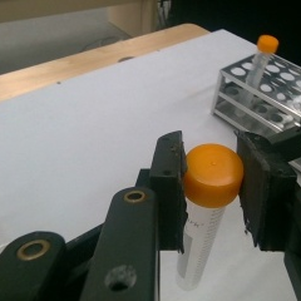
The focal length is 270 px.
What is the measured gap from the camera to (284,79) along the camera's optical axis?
326 millimetres

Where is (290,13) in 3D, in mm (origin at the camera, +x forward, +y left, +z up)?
(923, -504, 496)

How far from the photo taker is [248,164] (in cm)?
9.0

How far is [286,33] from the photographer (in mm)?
958

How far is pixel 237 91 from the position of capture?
35.3 centimetres

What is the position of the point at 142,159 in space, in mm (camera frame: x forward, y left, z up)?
(323, 9, -11)

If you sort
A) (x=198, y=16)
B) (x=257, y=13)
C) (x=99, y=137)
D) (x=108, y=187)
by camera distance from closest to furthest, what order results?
1. (x=108, y=187)
2. (x=99, y=137)
3. (x=257, y=13)
4. (x=198, y=16)

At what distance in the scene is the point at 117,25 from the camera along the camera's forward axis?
2167mm

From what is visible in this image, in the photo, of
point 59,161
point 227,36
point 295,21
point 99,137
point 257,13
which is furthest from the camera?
point 257,13

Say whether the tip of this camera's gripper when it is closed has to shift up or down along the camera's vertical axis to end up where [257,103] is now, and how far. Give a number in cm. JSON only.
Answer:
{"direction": "up", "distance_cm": 6.6}

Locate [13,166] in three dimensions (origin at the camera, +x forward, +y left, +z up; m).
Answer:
(0.311, 0.148, -0.017)

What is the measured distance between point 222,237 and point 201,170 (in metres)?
0.19

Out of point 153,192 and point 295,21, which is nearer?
point 153,192

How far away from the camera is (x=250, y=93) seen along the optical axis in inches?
12.83

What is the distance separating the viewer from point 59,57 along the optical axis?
1810 millimetres

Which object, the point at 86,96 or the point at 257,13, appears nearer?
the point at 86,96

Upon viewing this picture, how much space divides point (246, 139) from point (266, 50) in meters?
0.23

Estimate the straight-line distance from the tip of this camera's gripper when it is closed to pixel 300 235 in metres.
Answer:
0.05

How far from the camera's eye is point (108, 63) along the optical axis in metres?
0.51

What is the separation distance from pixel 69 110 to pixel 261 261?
29.7 cm

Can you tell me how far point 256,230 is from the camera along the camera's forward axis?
0.265 ft

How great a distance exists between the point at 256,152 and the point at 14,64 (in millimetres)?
1909

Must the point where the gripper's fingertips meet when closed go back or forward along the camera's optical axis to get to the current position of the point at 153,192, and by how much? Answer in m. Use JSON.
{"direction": "back", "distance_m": 0.036}

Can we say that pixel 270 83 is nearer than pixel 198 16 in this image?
Yes

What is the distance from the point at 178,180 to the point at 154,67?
0.42m

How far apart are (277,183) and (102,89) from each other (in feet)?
1.23

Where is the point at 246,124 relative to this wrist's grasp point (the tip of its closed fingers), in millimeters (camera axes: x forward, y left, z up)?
(238, -104, 41)
